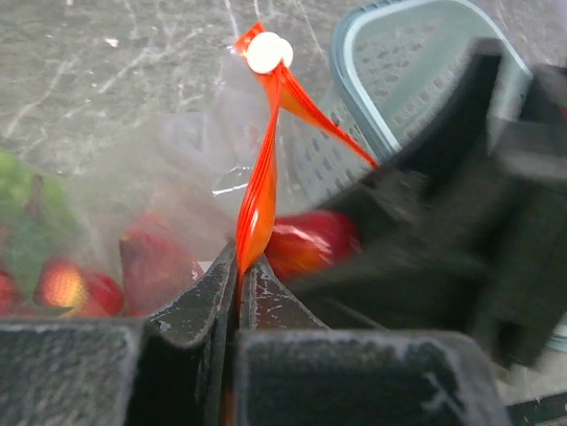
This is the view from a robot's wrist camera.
Q1. Which has the larger depth value, the spot at (2, 183) or the spot at (193, 38)?
A1. spot at (193, 38)

Q2. What's farther from the viewpoint: the spot at (469, 67) or the spot at (10, 37)?
A2. spot at (10, 37)

Q3. Looking at this photo, what's the depth of the spot at (437, 270)? (Unit: m) Round it.
A3. 0.12

